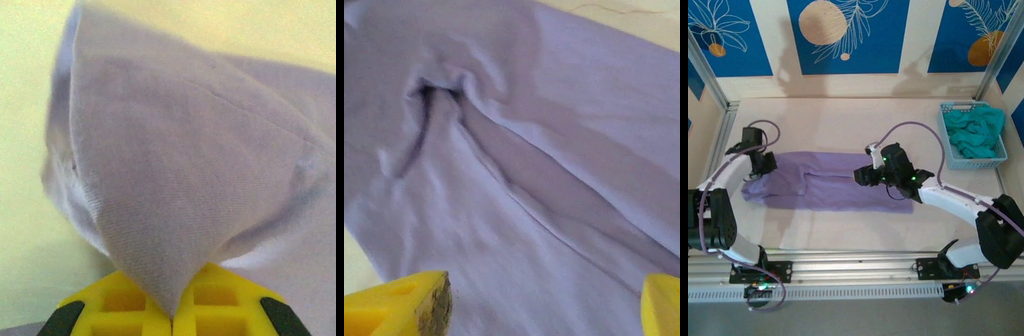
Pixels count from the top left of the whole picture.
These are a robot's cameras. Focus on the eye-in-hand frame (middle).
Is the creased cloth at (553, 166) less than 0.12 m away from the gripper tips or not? no
